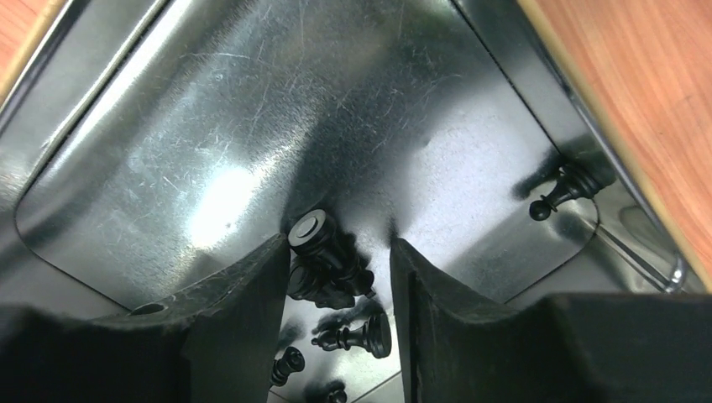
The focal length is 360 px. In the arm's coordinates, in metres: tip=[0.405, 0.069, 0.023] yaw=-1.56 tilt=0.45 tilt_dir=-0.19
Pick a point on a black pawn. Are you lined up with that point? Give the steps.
Black pawn: pixel (369, 337)
Spot straight below the gripper: (338, 243)
Offset right in the image ≈ 0.013 m
Offset up in the image ≈ -0.046 m
Image right, in the arm's axes = (cos(yaw), sin(yaw)) = (cos(-1.56), sin(-1.56)) = (0.011, -1.000)
Image up, in the arm's axes = (-sin(yaw), cos(yaw)) = (1.000, 0.011)
Move = offset right × image right + offset up × image up = 0.013 × (0.011, -1.000) + (-0.046) × (1.000, 0.011) = (-0.046, -0.014) m
New position = tip + move = (0.405, 0.069) + (-0.046, -0.014) = (0.359, 0.055) m
Distance to move = √((-0.046)² + (-0.014)²) = 0.048 m
Lined up (within 0.02 m)? 0.048 ≥ 0.02, so no
